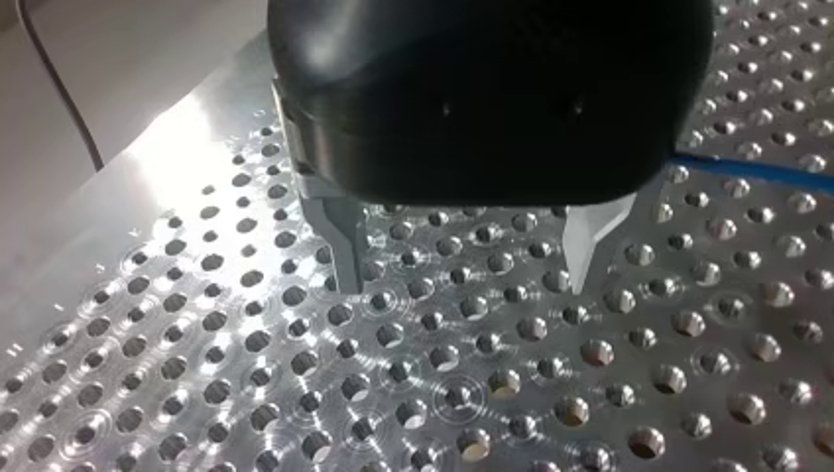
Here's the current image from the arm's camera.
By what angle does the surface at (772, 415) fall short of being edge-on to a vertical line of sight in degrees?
90 deg

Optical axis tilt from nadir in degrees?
43 deg

